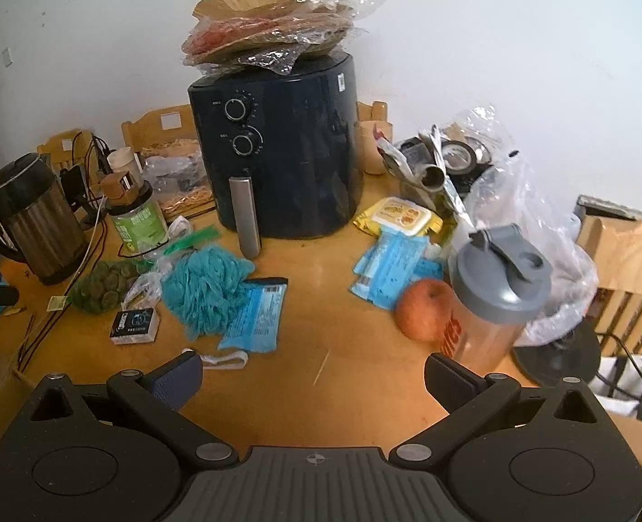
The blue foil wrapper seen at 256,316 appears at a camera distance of 45 cm.
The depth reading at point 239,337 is 43 cm.
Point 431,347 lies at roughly 41 cm from the camera.
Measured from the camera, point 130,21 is 70 cm away.
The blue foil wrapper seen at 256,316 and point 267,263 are 12 cm apart.
